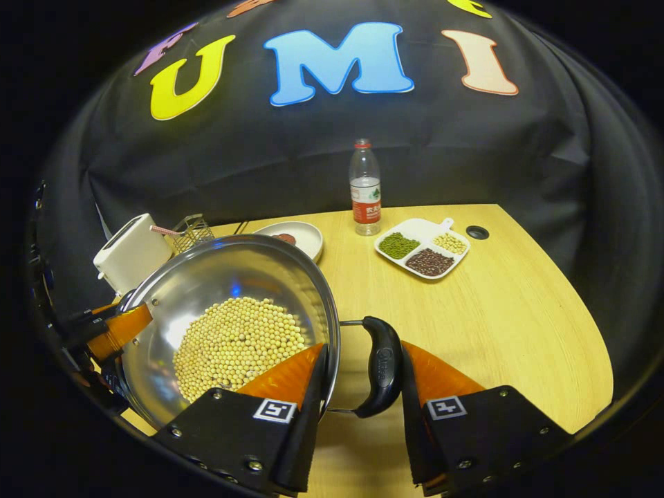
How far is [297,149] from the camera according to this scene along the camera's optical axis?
1.646 feet

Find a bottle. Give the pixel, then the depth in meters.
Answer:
[364, 183], 0.412 meters

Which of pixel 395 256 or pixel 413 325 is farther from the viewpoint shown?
pixel 395 256

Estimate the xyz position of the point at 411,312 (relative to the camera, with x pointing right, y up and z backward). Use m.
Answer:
(0.115, -0.107, -0.301)

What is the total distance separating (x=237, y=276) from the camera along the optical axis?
0.246m

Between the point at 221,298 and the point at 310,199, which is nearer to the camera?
the point at 221,298

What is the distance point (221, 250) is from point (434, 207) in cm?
51.7

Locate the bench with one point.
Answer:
(506,311)

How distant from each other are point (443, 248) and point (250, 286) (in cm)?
33.2

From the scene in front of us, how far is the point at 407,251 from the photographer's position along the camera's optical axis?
39.7 cm

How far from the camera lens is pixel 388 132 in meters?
0.450

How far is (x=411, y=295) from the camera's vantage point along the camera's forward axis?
1.074ft

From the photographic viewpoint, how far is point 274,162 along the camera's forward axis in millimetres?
529

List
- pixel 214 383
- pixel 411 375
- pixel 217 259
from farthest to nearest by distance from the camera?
pixel 217 259
pixel 214 383
pixel 411 375

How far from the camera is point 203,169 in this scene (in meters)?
0.541

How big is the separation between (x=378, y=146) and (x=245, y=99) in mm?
378

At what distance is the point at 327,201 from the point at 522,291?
0.518 meters

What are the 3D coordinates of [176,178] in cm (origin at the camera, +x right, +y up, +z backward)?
(-51.5, 25.9, -56.0)

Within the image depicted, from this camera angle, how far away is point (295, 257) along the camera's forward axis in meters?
0.199
